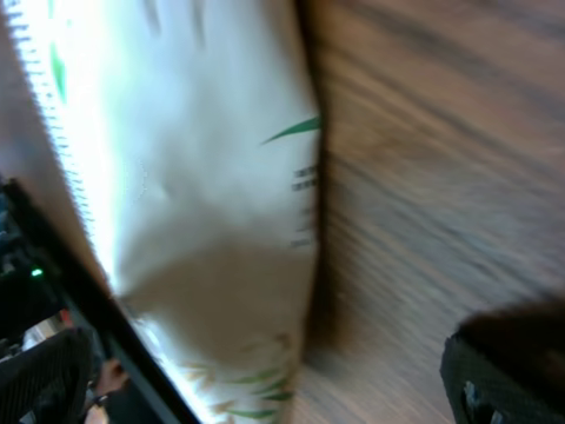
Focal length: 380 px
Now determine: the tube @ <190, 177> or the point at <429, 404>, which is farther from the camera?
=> The point at <429, 404>
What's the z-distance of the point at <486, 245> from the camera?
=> Approximately 80 mm
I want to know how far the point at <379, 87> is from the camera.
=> Approximately 80 mm
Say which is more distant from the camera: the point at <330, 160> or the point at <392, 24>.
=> The point at <330, 160>
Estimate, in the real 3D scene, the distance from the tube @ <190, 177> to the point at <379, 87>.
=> Approximately 46 mm
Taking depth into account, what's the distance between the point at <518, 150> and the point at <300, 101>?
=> Approximately 43 mm
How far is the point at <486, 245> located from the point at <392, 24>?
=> Approximately 48 mm
